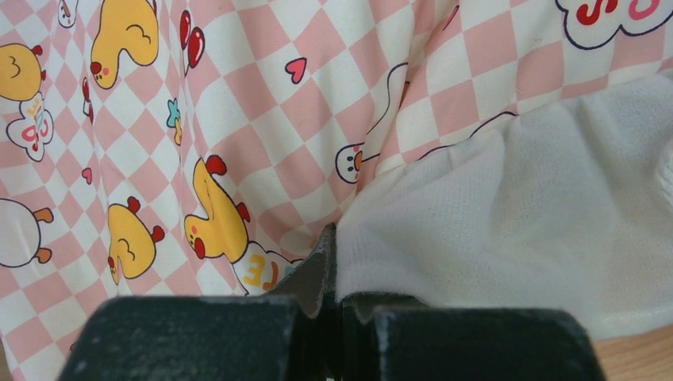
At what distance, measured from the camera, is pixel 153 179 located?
0.585 ft

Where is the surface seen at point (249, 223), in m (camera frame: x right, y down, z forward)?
(-0.037, 0.012, 0.136)

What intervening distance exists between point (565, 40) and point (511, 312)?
131mm

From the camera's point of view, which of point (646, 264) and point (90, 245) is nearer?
point (646, 264)

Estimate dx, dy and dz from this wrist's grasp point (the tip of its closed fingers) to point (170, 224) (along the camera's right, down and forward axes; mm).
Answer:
(-87, -1, 26)

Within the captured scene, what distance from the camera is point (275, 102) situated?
0.415 feet

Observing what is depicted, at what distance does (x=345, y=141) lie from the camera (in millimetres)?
134

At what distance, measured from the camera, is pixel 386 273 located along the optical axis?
0.094 m

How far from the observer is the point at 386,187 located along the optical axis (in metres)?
0.133

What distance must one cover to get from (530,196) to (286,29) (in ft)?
0.355

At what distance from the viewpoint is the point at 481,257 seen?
119 mm

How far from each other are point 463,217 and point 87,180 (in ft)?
0.759

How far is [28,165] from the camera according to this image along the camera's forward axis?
238 mm

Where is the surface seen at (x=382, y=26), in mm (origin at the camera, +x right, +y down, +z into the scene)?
(15, -61, 125)

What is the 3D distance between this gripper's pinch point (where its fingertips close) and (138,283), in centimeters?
11.5

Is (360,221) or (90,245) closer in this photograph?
(360,221)

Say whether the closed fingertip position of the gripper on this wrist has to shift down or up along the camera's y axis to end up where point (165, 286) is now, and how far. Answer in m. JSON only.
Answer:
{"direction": "down", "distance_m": 0.030}

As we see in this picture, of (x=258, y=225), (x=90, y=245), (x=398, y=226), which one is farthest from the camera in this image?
(x=90, y=245)

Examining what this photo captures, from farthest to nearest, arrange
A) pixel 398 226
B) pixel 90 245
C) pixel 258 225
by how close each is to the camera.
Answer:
pixel 90 245 > pixel 258 225 > pixel 398 226

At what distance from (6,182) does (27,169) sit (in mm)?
14

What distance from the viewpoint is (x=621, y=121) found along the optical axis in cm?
12.2

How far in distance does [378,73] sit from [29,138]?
0.264 meters

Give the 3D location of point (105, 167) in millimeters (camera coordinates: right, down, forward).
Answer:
(-130, -14, 185)

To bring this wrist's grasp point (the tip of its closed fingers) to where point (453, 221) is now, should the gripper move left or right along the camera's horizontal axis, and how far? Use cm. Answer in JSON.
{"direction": "right", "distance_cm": 3.9}

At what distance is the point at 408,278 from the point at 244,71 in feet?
0.297

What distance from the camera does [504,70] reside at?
0.417 ft
